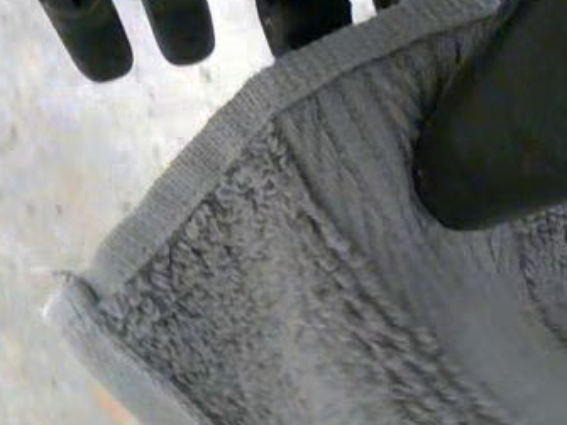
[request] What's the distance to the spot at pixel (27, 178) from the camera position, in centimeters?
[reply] 67.1 cm from the camera.
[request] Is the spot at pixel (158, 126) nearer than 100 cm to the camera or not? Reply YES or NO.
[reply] YES.
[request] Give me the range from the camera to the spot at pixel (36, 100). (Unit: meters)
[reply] Estimated at 0.710 m.
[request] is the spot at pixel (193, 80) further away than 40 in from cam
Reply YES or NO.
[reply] NO.
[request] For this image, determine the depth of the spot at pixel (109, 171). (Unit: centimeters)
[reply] That's 66.7 cm.
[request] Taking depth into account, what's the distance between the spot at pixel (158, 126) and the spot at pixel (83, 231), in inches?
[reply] Around 5.0 in, point to point.
